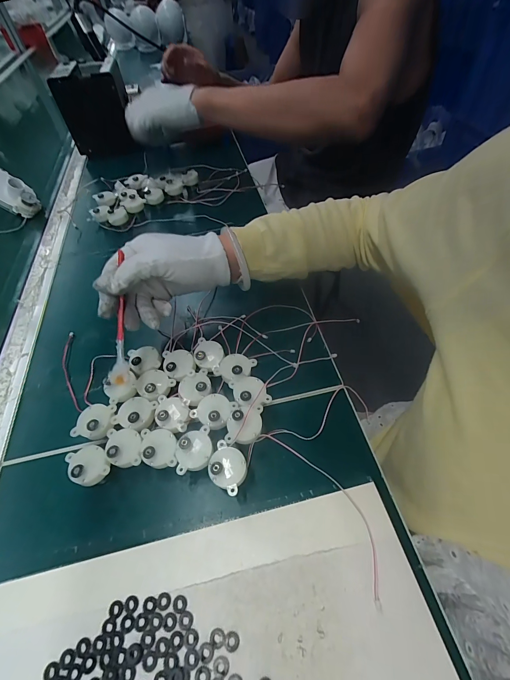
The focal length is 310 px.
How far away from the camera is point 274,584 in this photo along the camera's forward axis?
230mm

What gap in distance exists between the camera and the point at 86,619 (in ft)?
0.739

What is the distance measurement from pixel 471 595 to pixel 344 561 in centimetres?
9.5

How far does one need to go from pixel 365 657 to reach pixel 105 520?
21.8 centimetres

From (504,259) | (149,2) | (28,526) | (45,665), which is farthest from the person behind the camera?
(149,2)

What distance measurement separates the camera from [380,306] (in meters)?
1.257

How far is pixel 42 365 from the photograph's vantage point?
36.5 centimetres

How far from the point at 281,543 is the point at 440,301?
232 mm

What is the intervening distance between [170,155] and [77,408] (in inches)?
18.77

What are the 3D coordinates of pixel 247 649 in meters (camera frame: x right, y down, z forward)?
(-0.005, 0.212, 0.211)

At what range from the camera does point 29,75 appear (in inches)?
55.36

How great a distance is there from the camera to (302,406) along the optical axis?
31.6 cm

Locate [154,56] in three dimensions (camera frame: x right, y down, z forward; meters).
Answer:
(-0.359, -1.010, 1.096)

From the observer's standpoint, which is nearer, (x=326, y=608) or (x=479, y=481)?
(x=479, y=481)

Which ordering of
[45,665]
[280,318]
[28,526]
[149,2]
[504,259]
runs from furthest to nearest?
[149,2] > [280,318] > [28,526] > [45,665] > [504,259]

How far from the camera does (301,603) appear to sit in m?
0.221

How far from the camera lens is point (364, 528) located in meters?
0.248

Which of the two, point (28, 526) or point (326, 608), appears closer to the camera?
point (326, 608)

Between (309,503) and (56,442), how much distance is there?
25.3cm

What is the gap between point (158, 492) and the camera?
27.7cm

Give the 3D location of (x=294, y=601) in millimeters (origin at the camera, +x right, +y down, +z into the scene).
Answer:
(29, 189, 223)

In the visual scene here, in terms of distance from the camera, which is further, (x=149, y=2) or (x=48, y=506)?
(x=149, y=2)

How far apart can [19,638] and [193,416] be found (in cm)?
19.4
